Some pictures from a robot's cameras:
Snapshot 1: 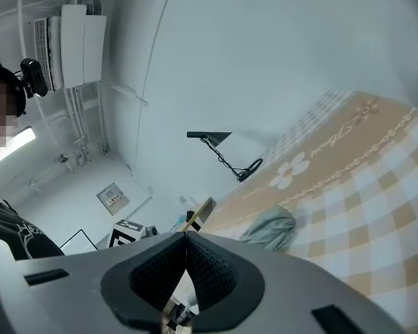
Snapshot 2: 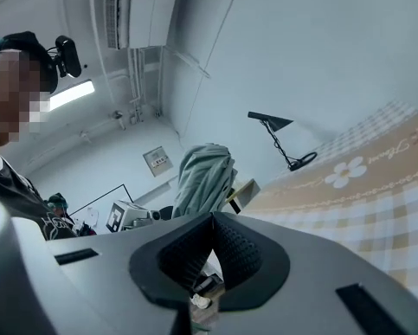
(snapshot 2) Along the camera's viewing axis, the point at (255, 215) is 0.67 m out.
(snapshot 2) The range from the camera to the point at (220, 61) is 1.12 m.
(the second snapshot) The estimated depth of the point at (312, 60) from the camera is 0.54 m.
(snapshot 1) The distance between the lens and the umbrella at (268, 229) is 0.26 m.
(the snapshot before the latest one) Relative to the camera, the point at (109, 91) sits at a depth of 1.64 m.
